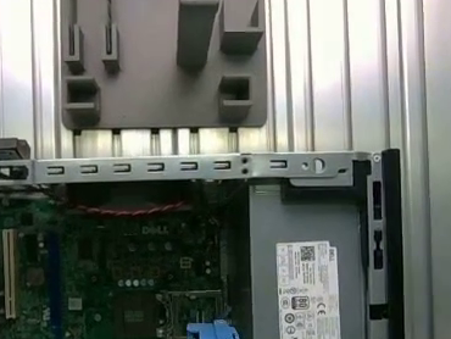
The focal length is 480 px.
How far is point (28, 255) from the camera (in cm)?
46.6
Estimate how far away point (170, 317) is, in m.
0.47
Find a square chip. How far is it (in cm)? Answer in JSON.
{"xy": [133, 306], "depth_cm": 47.3}
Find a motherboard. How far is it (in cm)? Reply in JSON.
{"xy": [90, 294], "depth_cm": 47.3}
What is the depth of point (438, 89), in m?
0.49
